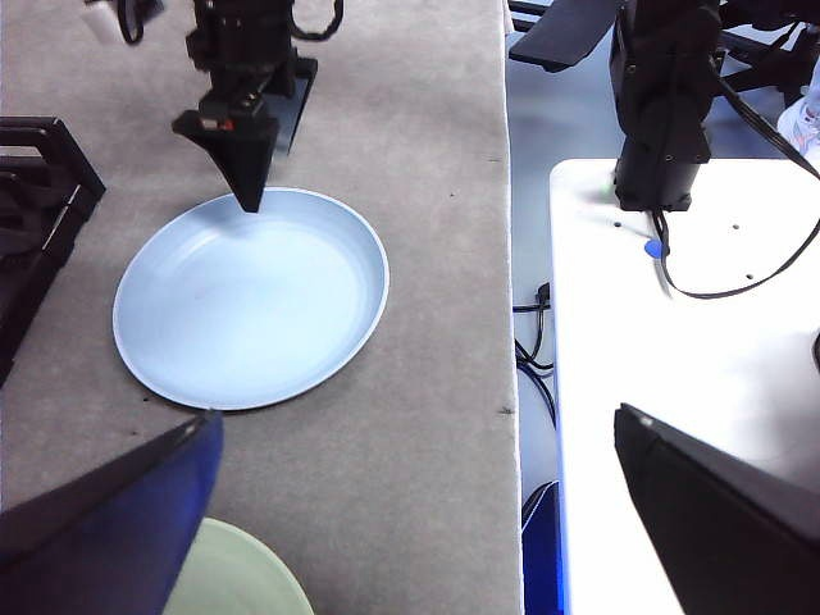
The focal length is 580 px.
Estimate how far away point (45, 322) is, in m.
0.453
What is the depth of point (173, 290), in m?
0.461
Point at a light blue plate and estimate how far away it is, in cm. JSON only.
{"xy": [244, 308], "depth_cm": 45.0}
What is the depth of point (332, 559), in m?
0.346
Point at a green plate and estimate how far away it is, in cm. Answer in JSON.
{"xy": [232, 575], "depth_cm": 33.3}
